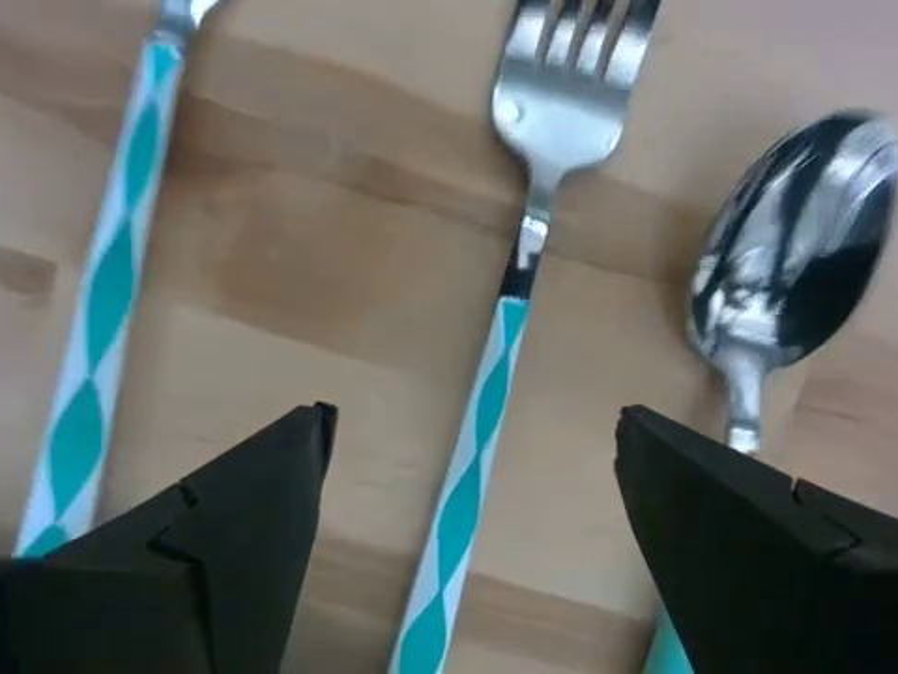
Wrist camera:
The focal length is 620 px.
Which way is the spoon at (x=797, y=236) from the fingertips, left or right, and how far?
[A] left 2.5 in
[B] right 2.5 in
[B] right 2.5 in
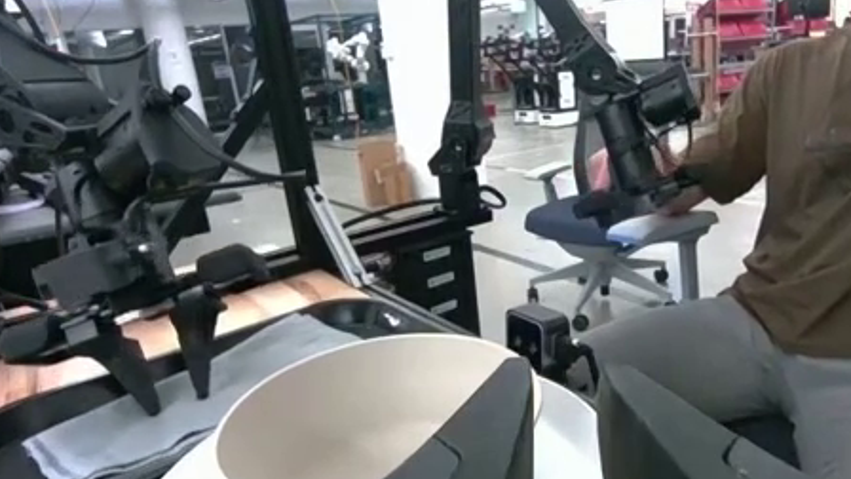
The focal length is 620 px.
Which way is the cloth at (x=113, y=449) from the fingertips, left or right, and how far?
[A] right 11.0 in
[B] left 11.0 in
[B] left 11.0 in
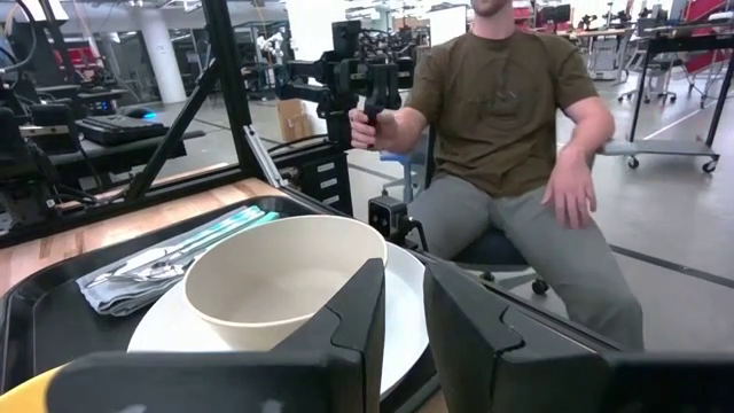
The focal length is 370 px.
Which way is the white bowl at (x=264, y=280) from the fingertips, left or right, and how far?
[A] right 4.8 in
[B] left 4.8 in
[B] left 4.8 in
